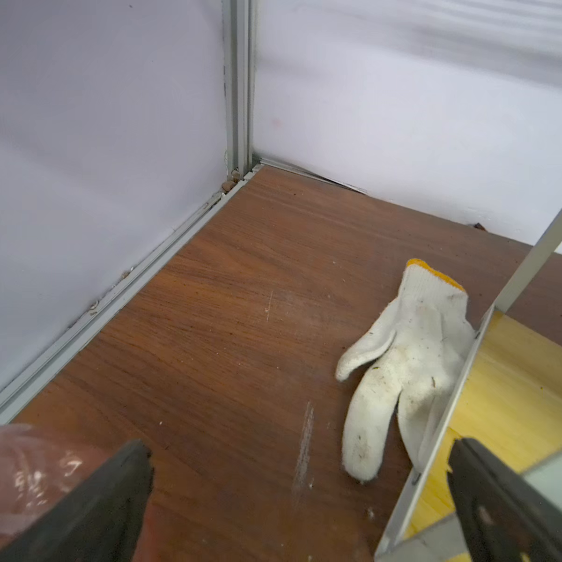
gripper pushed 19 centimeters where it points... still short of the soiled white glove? no
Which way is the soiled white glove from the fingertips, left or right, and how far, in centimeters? right 8.5 centimeters
